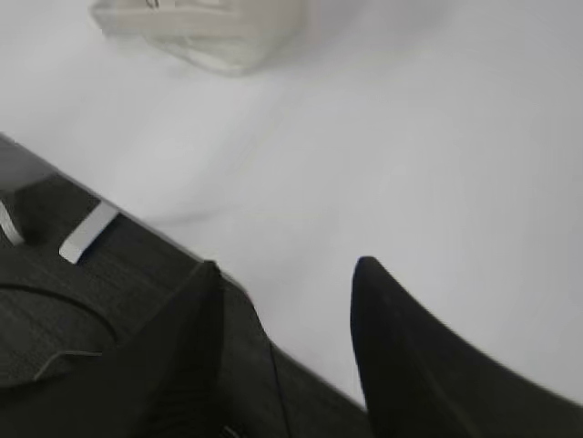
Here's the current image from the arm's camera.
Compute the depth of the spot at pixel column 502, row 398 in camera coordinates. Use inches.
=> 2.4
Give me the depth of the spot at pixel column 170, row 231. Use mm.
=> 418
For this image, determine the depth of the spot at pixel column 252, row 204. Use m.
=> 0.423
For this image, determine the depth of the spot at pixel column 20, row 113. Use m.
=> 0.521
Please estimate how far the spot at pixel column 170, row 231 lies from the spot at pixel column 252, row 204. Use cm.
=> 8.0
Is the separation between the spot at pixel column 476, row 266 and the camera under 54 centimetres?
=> Yes.
